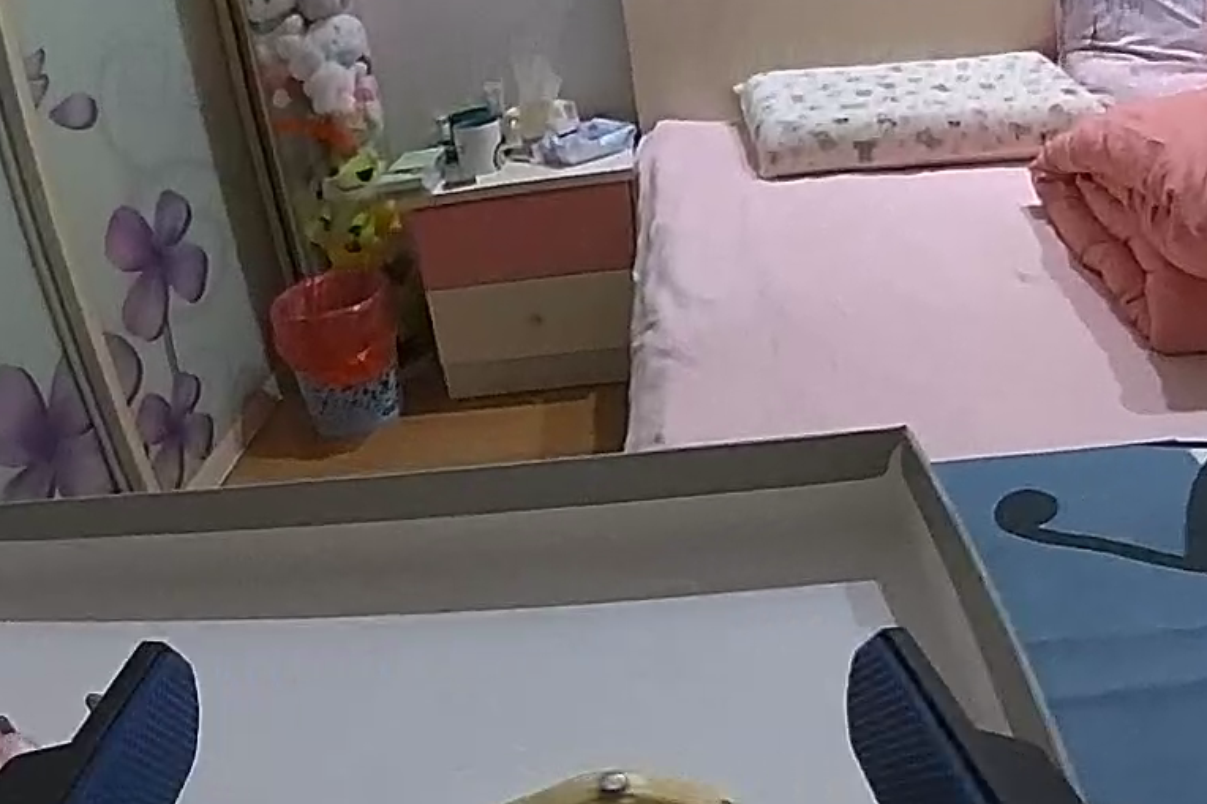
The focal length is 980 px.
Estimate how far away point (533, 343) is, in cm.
197.3
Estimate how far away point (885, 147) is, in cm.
153.6
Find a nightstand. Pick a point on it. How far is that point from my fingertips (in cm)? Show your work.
Where the fingertips would meet: at (533, 657), depth ≈ 12.9 cm
Nightstand: at (522, 250), depth ≈ 188.5 cm
Ahead = object depth - fingertip depth = 188.5 - 12.9 = 175.6 cm
Right of the fingertips ≈ -0.8 cm
Down from the fingertips ≈ -30.5 cm
Straight-line distance = √(ahead² + right² + down²) = √(175.6² + (-0.8)² + (-30.5)²) = 178.2 cm
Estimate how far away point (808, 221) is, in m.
1.388
